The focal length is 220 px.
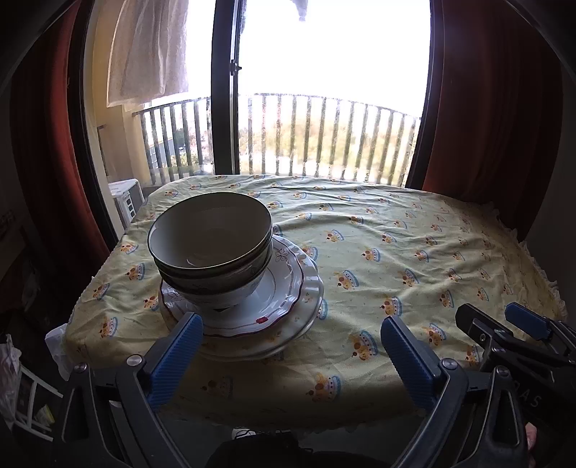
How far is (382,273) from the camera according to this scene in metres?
0.351

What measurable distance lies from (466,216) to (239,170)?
2.843ft

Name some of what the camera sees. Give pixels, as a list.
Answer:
- glass balcony door [227, 90]

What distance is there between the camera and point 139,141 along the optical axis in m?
1.886

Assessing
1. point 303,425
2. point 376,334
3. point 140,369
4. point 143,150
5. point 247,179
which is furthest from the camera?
point 143,150

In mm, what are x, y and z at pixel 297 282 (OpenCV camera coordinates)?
(8, 36, 265)

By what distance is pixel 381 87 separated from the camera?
611 millimetres

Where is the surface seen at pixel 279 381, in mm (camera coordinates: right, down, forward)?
(-12, 141, 211)

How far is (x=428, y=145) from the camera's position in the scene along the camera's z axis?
2.225ft

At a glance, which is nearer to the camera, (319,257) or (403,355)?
(403,355)

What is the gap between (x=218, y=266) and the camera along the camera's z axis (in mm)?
165

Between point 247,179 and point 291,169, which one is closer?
point 247,179

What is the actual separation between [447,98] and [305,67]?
1.653 feet

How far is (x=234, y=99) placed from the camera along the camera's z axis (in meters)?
0.635

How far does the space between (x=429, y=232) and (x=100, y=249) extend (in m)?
1.266

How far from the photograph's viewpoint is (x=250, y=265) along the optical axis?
18.5cm

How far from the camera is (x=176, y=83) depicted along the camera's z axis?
928 millimetres

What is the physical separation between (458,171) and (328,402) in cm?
82.5
